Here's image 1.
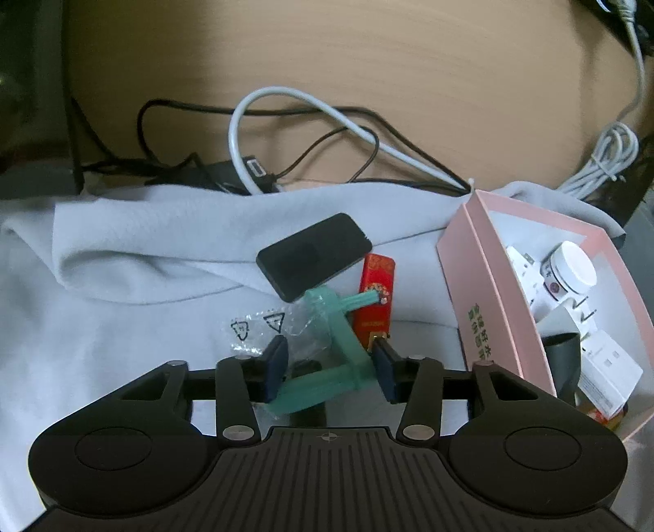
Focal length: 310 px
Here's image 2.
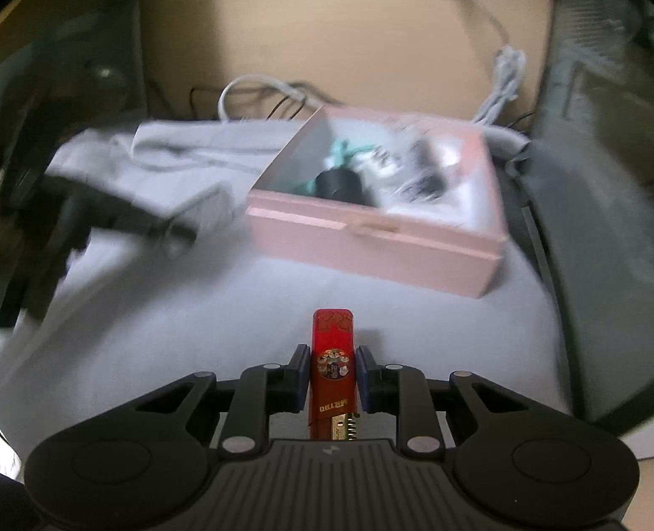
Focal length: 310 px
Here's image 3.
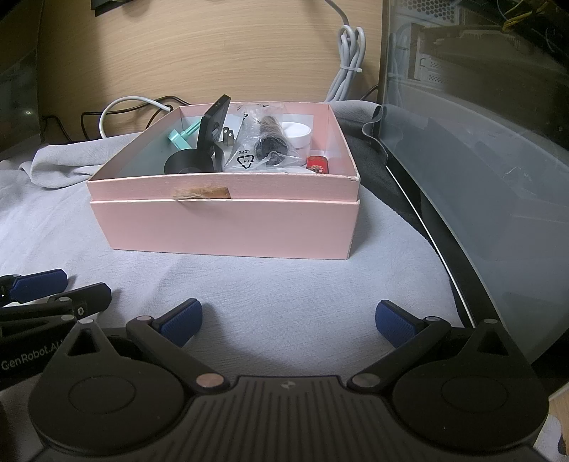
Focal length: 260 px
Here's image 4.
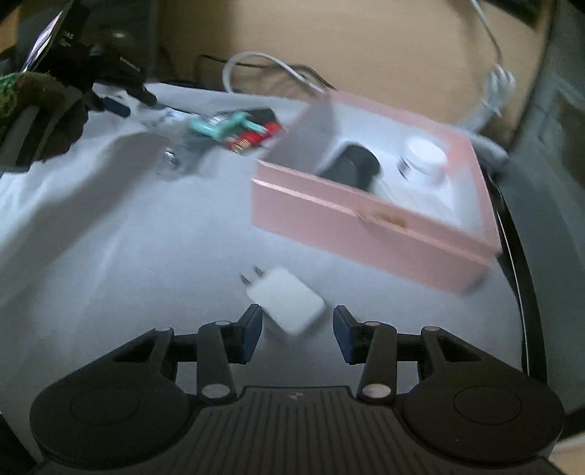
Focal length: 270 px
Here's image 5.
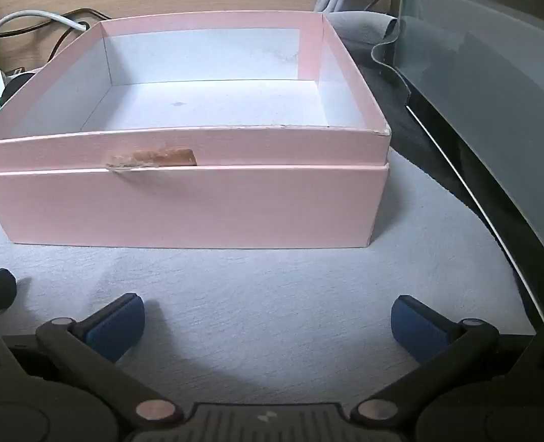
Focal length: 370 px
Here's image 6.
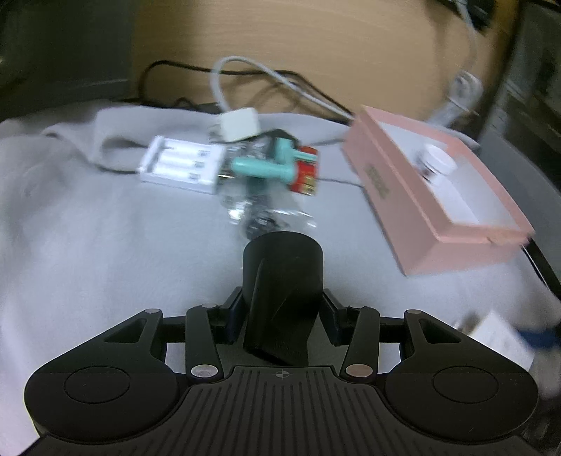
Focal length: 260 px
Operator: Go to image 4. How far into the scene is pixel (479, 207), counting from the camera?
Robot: It's 217 mm away.
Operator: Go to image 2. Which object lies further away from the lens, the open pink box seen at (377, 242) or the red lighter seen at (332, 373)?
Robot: The open pink box is further away.
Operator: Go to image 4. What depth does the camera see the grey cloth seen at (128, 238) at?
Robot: It's about 219 mm away.
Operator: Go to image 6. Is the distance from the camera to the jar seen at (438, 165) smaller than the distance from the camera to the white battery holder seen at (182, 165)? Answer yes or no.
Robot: no
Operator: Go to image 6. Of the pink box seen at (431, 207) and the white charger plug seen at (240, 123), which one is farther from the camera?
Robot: That would be the white charger plug.
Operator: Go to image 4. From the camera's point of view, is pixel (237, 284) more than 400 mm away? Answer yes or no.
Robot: no
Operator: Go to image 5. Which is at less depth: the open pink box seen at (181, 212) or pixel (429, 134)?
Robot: The open pink box seen at (181, 212) is closer.
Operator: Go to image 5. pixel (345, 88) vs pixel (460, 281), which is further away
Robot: It's pixel (345, 88).
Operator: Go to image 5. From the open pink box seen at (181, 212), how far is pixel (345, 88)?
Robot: Around 123 mm, point to point.
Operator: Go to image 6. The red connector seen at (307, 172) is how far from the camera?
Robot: 257 mm, roughly.
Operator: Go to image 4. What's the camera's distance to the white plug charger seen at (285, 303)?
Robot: 173 mm.
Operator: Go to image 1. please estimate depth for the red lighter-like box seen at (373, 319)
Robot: Estimated at 186 mm.
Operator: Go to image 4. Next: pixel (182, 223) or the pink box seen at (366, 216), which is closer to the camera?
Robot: The pink box seen at (366, 216), it seems.
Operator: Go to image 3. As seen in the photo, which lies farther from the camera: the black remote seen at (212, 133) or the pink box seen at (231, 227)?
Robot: My answer is the black remote.
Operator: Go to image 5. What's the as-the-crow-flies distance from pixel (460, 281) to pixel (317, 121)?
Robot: It comes to 164 mm.
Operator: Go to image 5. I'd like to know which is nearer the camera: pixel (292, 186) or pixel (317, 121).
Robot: Pixel (292, 186) is closer.
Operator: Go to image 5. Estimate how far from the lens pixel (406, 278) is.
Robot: It's about 170 mm away.
